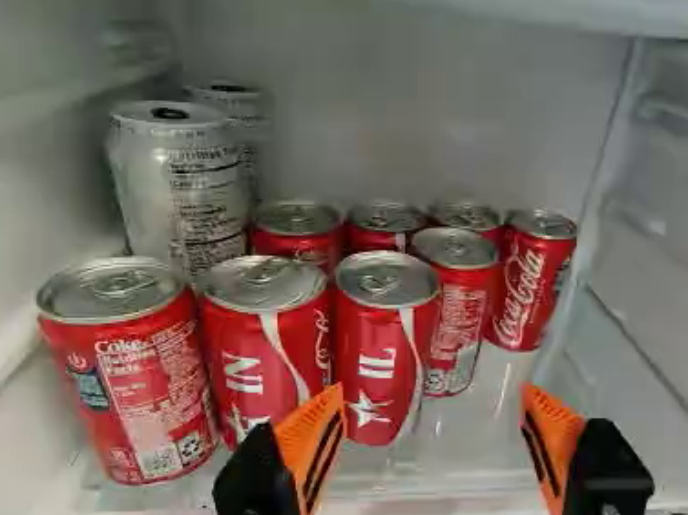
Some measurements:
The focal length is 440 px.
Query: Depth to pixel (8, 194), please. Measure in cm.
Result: 22.2
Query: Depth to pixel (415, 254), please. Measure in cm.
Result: 26.5
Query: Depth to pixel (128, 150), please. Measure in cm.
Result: 24.9
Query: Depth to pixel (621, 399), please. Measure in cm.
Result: 34.2
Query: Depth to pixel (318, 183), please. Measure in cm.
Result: 41.0
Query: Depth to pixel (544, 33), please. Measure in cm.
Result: 35.0
